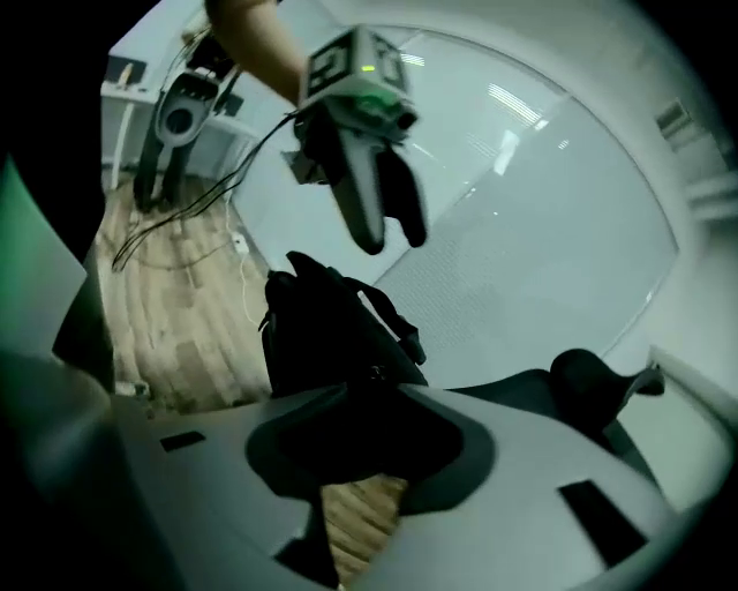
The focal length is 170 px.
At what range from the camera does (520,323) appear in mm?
733

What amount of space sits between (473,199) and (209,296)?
65.23 inches

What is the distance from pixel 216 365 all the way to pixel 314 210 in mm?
1147

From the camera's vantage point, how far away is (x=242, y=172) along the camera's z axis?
1.45 m

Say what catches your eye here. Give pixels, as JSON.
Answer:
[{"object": "black bag", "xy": [328, 336]}]

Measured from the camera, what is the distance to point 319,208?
3.680ft

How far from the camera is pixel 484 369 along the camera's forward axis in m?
0.84

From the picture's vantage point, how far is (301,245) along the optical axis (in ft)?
4.07

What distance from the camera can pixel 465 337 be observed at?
867 mm

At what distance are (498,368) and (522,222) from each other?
2.582 feet

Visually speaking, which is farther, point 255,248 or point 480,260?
point 255,248

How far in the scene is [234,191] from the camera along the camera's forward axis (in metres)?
1.56

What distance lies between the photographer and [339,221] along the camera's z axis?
3.534 feet

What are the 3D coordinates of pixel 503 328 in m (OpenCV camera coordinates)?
(0.699, 0.176, 0.776)

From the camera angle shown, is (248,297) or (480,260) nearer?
(480,260)

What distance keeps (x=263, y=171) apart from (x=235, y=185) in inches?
19.70

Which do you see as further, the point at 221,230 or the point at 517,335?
the point at 221,230

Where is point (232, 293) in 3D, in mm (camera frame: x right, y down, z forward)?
(-959, -7, 1034)
